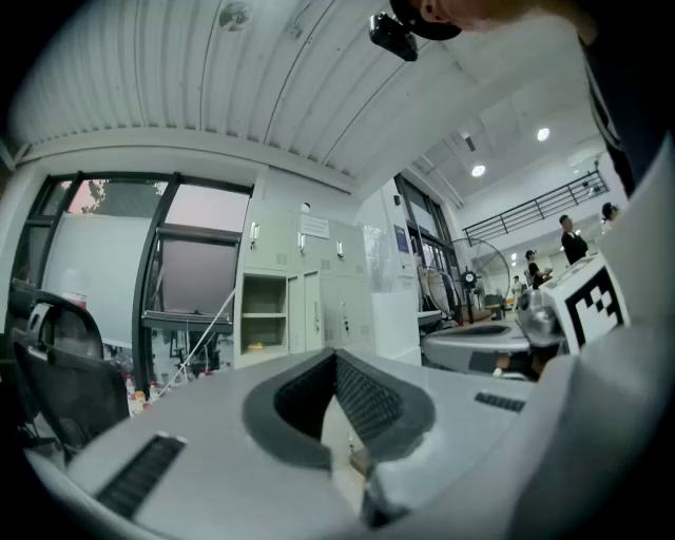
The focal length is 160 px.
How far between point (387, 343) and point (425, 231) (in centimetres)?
352.8

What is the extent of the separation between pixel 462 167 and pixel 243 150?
6.136 m

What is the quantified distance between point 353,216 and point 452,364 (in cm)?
202.8

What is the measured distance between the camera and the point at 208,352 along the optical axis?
1.380m

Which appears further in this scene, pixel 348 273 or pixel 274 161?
pixel 274 161

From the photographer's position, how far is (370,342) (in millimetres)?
1071

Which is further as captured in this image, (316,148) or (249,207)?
(316,148)

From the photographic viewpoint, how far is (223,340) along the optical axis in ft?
4.907

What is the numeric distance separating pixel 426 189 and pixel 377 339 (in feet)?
17.752

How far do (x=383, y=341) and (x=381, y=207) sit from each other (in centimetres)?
204.8

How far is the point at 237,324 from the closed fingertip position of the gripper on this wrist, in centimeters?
78.5

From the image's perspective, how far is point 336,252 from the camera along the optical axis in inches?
44.18

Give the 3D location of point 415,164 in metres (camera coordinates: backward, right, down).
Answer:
(-3.990, 2.356, -3.194)

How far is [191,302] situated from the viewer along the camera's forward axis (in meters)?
1.184

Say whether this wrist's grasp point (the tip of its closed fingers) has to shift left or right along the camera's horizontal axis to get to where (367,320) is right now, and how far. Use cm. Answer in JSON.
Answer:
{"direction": "right", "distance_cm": 21.5}

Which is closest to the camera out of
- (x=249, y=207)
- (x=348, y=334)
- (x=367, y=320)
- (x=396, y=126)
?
(x=249, y=207)

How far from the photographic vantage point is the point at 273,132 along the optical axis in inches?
50.83

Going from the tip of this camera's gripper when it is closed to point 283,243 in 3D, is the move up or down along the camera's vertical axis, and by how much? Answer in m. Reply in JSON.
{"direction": "up", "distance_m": 0.216}

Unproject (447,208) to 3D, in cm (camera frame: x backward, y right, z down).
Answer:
(-498.1, 410.7, -228.5)

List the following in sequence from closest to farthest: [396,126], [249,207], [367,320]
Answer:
[249,207]
[367,320]
[396,126]

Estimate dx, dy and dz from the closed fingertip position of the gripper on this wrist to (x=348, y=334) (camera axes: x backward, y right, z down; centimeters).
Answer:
(-88.6, 7.0, 37.3)

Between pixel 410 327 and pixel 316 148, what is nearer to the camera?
pixel 410 327

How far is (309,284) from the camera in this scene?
777mm

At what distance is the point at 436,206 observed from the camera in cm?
503.9

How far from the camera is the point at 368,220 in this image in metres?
2.114

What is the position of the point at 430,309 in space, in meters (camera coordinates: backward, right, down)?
(-2.163, 1.420, 0.600)

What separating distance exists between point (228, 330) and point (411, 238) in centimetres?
355.4
